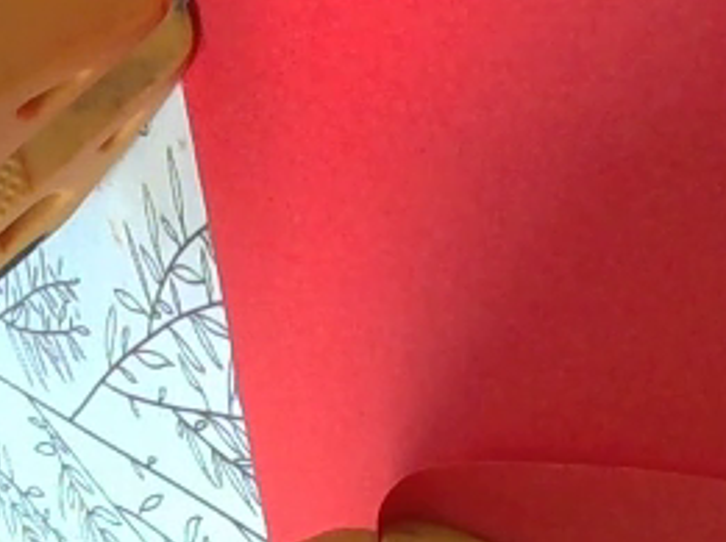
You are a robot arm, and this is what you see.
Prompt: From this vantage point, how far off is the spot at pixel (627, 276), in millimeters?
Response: Maybe 69 millimeters.

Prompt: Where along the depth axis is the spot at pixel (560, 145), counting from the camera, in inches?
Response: About 3 inches from the camera.

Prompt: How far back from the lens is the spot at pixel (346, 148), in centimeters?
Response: Maybe 9 centimeters.

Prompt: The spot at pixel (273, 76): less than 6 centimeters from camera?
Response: No.

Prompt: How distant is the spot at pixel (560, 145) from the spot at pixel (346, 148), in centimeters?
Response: Somewhere around 2 centimeters.

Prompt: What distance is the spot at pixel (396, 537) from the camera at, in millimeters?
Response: Its depth is about 89 millimeters.

